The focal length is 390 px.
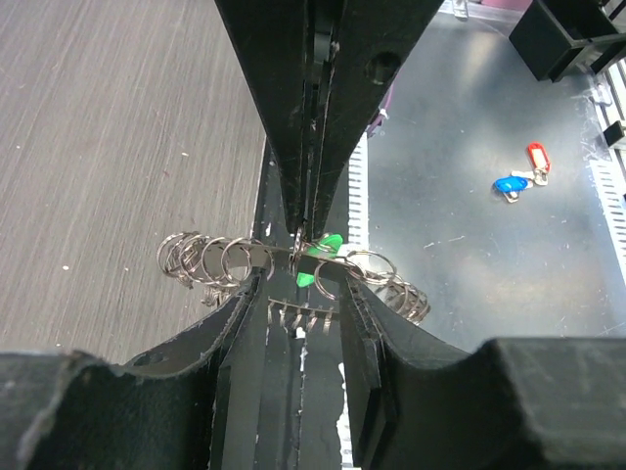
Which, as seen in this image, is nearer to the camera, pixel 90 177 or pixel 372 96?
pixel 372 96

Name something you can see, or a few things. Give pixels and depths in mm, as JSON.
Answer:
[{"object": "green key", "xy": [321, 244], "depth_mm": 158}, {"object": "blue tag", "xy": [509, 185], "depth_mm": 503}, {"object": "red tag", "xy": [537, 155], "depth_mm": 536}]

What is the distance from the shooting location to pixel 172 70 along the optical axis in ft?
1.729

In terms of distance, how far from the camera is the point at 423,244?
46.5 cm

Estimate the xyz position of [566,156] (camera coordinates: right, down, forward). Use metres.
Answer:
(0.366, -0.117, 0.549)

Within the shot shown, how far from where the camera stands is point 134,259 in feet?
1.358

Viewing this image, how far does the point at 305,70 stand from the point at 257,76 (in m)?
0.012

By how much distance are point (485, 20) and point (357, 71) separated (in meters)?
0.713

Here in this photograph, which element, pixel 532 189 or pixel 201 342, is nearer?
pixel 201 342

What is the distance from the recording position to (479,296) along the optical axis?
0.446m

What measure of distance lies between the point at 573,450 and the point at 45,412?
0.148 ft

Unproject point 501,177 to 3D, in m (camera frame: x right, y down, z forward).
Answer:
(0.255, -0.081, 0.519)

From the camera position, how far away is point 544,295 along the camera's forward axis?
45.6 centimetres

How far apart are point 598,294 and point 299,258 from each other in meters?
0.475

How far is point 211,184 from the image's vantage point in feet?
1.518

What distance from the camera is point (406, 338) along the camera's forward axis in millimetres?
84

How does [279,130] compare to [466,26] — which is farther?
[466,26]

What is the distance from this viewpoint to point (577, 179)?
534mm
